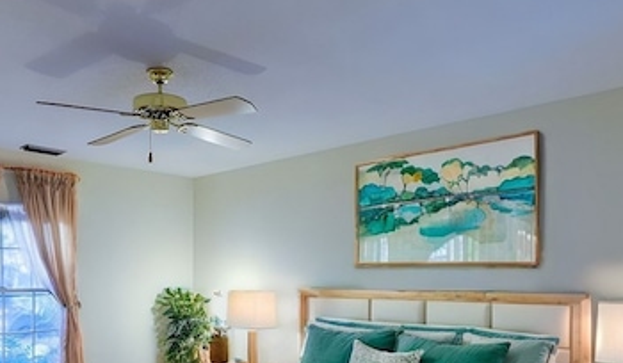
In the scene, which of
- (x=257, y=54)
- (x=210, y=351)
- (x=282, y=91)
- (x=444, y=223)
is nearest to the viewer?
(x=257, y=54)

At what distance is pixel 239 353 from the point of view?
5286 millimetres

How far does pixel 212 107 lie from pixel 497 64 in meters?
1.49

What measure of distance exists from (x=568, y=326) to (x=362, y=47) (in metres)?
2.09

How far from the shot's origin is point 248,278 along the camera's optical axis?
5.23 m

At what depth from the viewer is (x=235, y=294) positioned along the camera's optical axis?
188 inches

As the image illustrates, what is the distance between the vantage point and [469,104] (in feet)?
11.9

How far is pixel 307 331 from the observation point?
13.4 ft

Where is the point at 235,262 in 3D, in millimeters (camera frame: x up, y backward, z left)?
(-827, -5379, 778)

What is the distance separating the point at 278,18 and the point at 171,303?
3742 mm

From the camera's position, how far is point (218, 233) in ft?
18.4

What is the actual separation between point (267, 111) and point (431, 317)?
185 centimetres

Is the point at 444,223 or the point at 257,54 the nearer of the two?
the point at 257,54

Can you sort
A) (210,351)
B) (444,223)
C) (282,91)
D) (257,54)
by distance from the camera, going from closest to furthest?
(257,54)
(282,91)
(444,223)
(210,351)

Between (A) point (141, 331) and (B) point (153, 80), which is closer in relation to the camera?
(B) point (153, 80)

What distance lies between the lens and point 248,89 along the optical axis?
318cm

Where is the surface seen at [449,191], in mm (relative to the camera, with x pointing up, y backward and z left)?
(-84, -3996, -967)

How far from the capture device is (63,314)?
4.61 m

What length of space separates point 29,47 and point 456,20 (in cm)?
192

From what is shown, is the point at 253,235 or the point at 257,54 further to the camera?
the point at 253,235

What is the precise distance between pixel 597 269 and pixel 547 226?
38 centimetres

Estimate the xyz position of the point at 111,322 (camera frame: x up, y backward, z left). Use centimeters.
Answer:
(-138, -500, 196)

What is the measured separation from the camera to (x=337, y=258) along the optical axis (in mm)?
4575
